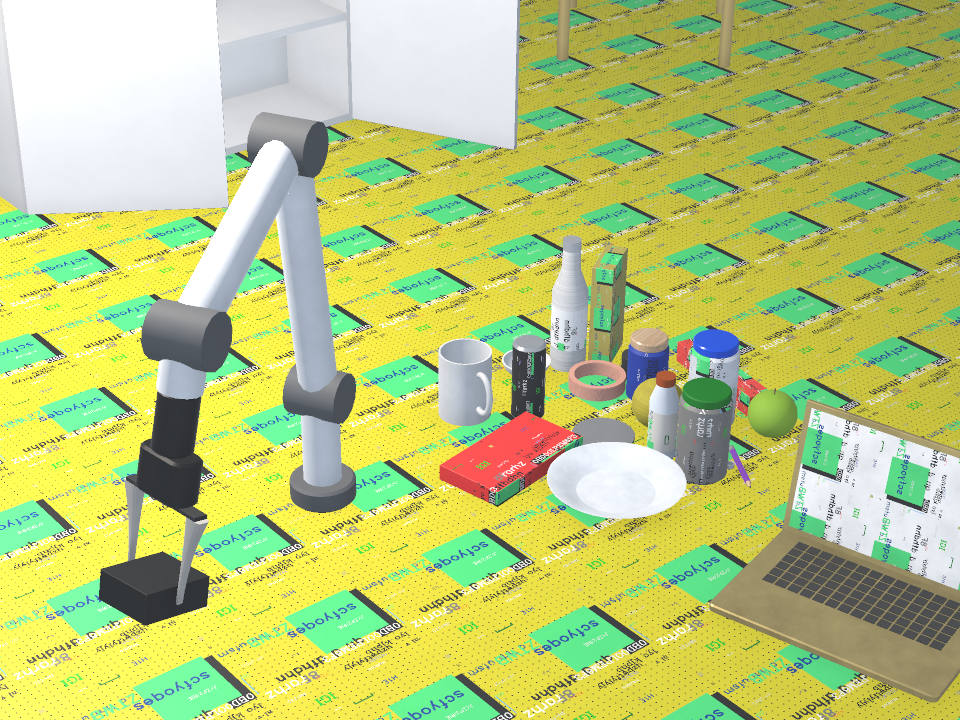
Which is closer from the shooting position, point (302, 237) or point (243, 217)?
point (243, 217)

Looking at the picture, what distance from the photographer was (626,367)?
303.1cm

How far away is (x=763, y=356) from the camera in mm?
3113

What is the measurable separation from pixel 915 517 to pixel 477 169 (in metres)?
1.522

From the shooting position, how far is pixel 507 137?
3.858 meters

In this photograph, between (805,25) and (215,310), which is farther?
(805,25)

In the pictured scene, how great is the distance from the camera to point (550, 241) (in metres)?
3.491

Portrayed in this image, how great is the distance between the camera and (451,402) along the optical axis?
289.2 centimetres

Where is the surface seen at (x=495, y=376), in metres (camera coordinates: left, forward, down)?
(-0.026, 3.045, 0.027)

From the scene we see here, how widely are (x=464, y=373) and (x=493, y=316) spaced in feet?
1.256

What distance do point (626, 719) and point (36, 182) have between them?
179.2 centimetres

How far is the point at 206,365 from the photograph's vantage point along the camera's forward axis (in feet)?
7.062

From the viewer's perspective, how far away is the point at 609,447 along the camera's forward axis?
2.818m

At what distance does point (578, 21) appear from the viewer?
4580 mm

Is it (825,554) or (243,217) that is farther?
(825,554)

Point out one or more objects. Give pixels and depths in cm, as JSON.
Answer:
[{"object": "mug", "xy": [465, 382], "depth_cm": 286.8}, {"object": "coaster", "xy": [604, 431], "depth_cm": 289.0}]

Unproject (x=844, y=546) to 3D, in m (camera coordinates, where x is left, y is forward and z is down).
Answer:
(-0.516, 2.597, 0.264)

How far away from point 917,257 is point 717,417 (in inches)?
36.35
